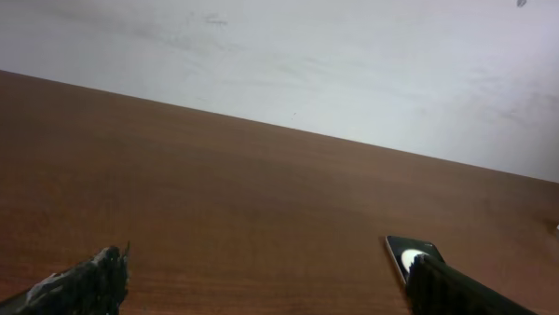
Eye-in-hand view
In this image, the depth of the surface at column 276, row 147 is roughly 0.550 m.
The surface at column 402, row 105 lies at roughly 0.640 m from the camera.
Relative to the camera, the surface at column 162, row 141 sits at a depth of 0.473 m.
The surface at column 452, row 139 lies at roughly 0.691 m from the camera.
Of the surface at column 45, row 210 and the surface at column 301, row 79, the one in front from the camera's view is the surface at column 45, row 210.
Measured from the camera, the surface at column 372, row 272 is 0.344 m away.
